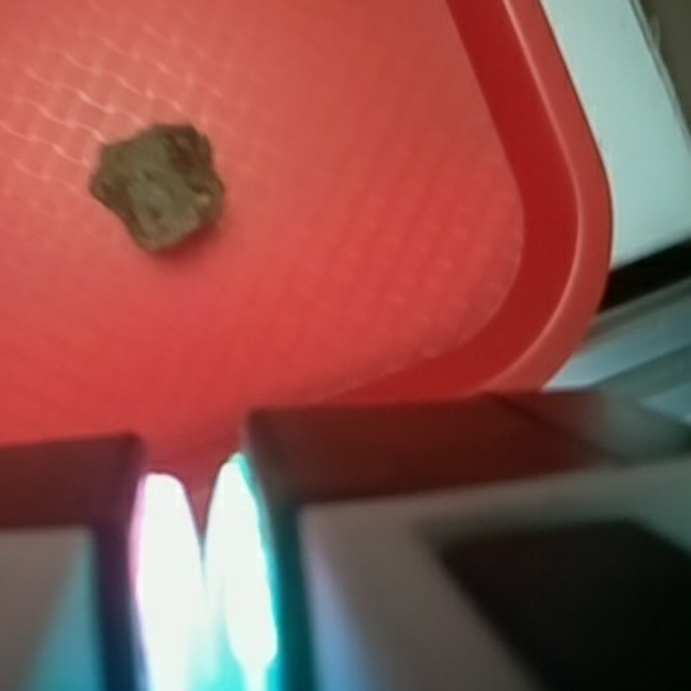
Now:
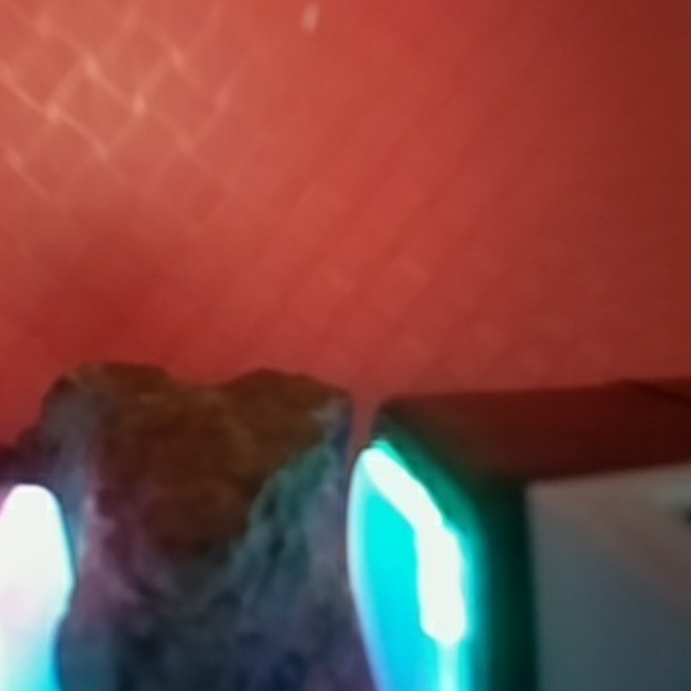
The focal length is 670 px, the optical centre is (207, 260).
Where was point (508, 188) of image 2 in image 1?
[283, 22]
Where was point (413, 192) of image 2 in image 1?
[232, 38]
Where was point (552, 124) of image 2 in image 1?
out of view
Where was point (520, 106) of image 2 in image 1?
out of view
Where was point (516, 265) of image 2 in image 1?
[300, 60]
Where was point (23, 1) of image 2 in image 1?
[17, 1]
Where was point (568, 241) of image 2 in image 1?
[327, 40]
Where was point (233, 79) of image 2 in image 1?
[125, 8]
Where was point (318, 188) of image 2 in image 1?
[182, 49]
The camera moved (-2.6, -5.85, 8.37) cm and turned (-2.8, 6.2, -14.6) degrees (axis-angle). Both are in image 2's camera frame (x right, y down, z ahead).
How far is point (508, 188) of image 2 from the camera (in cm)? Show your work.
Match in image 1: (283, 22)
Lens distortion: small
With the camera's turn undone = (283, 22) rotated by (2.8, -6.2, 14.6) degrees = (274, 6)
Disparity in x = 274 − 508 = -234 px
Pixels from centre = 274 − 207 = 67 px
Depth = (focal length × move right − pixels from centre × move ahead) ÷ disparity = (670 × (-2.6) − 67 × 8.37) ÷ (-234) = (-1742 − 560.79) ÷ (-234) = -2302.79 ÷ (-234) = 9.8 cm
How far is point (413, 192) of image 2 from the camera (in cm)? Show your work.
Match in image 1: (232, 38)
Lens distortion: small
With the camera's turn undone = (232, 38) rotated by (2.8, -6.2, 14.6) degrees = (220, 7)
Disparity in x = 220 − 413 = -193 px
Pixels from centre = 220 − 207 = 13 px
Depth = (focal length × move right − pixels from centre × move ahead) ÷ disparity = (670 × (-2.6) − 13 × 8.37) ÷ (-193) = (-1742 − 108.81) ÷ (-193) = -1850.81 ÷ (-193) = 9.6 cm
